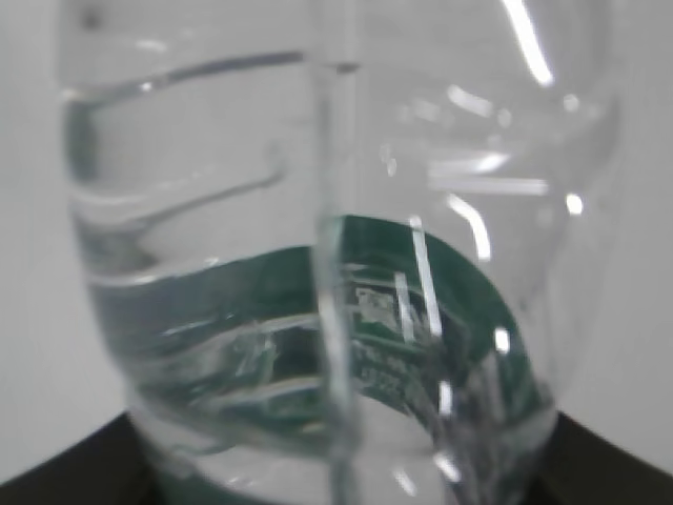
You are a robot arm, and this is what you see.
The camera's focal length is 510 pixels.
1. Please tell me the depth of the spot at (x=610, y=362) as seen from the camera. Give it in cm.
28.9 cm
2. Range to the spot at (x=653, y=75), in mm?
308 mm
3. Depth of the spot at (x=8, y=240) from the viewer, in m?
0.303 m
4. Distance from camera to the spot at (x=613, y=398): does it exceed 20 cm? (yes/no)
yes
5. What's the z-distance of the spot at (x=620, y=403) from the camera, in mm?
283 mm
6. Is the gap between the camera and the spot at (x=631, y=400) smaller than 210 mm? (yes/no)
no
